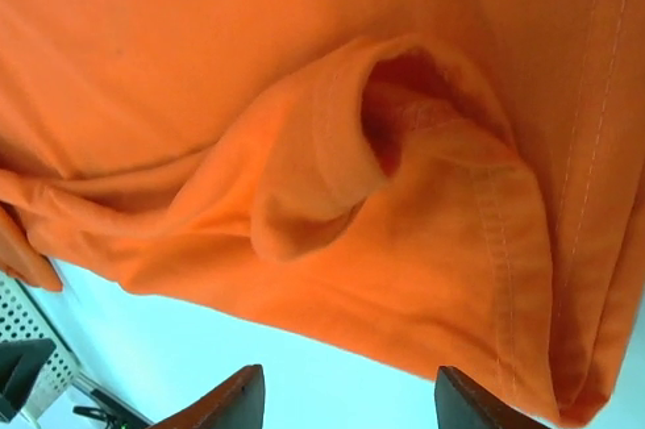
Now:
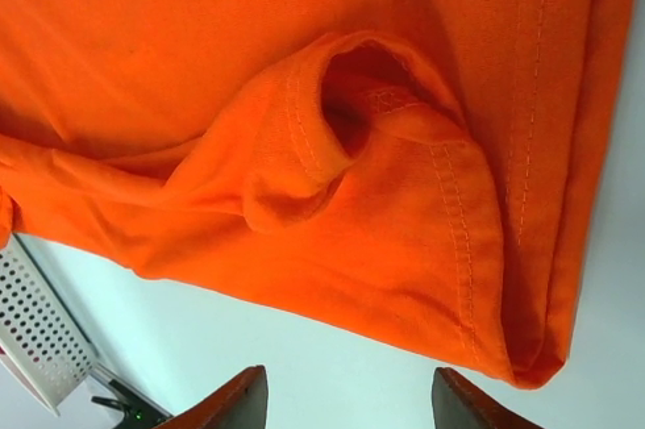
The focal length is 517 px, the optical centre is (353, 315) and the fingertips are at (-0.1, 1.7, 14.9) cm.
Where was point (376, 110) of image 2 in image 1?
[414, 126]
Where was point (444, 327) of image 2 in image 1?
[478, 360]
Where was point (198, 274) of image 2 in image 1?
[192, 291]
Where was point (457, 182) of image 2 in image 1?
[501, 207]
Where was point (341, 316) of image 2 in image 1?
[355, 341]
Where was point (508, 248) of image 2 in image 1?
[557, 279]
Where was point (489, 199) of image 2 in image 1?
[537, 227]
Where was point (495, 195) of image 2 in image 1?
[545, 223]
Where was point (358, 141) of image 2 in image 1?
[392, 160]
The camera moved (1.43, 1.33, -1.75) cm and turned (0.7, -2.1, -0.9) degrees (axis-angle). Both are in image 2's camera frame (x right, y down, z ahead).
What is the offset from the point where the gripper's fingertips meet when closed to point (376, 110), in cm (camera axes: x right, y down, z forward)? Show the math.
Same point in image 1: (414, 126)
Lens distortion: small
With the camera's turn undone = (414, 126) rotated by (-0.7, 2.1, 0.9) degrees = (436, 133)
Parallax in x = 436 - 376 = 60 px
Pixels from centre = 436 - 353 = 83 px
Depth = (focal length * move right - pixels from centre * move ahead) / parallax = (517 * 1.43 - 83 * (-1.75)) / 60 = (739.31 - (-145.25)) / 60 = 884.56 / 60 = 14.7 cm
Right of the camera = (x - centre x) * depth / focal length = (376 - 353) * 14.7 / 517 = 0.7 cm
Down from the camera = (y - centre y) * depth / focal length = (110 - 315) * 14.7 / 517 = -5.8 cm
Offset = (right, down, depth) - fingertips = (0.7, -5.8, 14.7) - (-0.1, 1.7, 14.9) = (0.8, -7.5, -0.2) cm
Between the fingers? no
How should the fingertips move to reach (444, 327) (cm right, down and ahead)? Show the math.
Same point in image 1: (478, 360)
Lens distortion: small
With the camera's turn undone = (478, 360) rotated by (-0.7, 2.1, 0.9) degrees = (498, 369)
Parallax in x = 498 - 444 = 54 px
Pixels from centre = 498 - 353 = 145 px
Depth = (focal length * move right - pixels from centre * move ahead) / parallax = (517 * 1.43 - 145 * (-1.75)) / 54 = (739.31 - (-253.75)) / 54 = 993.06 / 54 = 18.4 cm
Right of the camera = (x - centre x) * depth / focal length = (444 - 353) * 18.4 / 517 = 3.2 cm
Down from the camera = (y - centre y) * depth / focal length = (327 - 315) * 18.4 / 517 = 0.4 cm
Offset = (right, down, depth) - fingertips = (3.2, 0.4, 18.4) - (-0.1, 1.7, 14.9) = (3.3, -1.3, 3.5) cm
Between the fingers? no
